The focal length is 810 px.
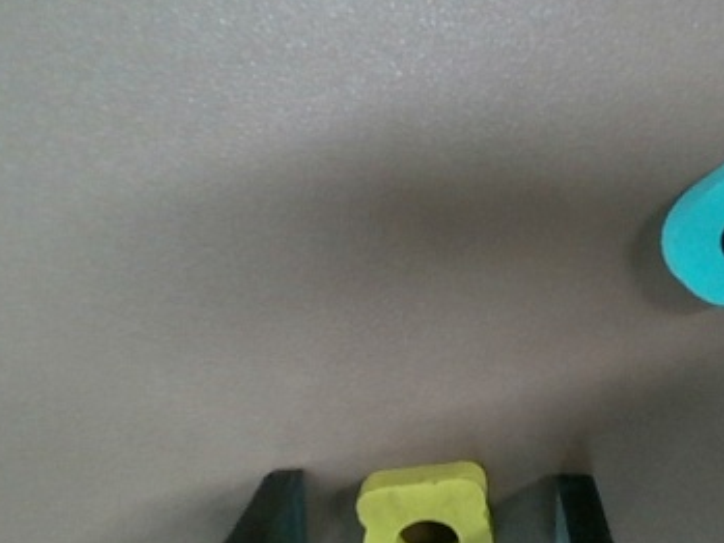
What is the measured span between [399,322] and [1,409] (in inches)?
3.06

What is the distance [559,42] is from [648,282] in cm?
4.6

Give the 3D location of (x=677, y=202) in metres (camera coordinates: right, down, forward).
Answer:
(0.056, -0.012, 0.136)

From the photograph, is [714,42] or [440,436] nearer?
[714,42]

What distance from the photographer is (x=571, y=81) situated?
0.438 feet

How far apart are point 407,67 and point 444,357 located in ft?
0.17

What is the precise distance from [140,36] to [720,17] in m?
0.10

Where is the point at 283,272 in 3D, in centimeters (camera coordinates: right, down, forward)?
(-1.4, 0.0, 14.9)

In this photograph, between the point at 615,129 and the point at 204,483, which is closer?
the point at 615,129

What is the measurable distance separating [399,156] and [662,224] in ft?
0.16

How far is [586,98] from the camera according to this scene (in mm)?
134

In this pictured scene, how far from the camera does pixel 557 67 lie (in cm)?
13.3

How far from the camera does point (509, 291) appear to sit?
0.472ft

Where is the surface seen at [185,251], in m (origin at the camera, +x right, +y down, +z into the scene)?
(-0.031, -0.004, 0.151)

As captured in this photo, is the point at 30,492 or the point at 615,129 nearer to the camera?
the point at 615,129

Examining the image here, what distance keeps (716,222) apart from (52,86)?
118 mm

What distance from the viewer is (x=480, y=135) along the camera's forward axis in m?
0.14

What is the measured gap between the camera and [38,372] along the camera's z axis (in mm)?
161

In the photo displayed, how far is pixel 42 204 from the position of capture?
0.502ft

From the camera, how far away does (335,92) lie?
0.14 meters

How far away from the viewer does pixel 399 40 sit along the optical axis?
137 millimetres
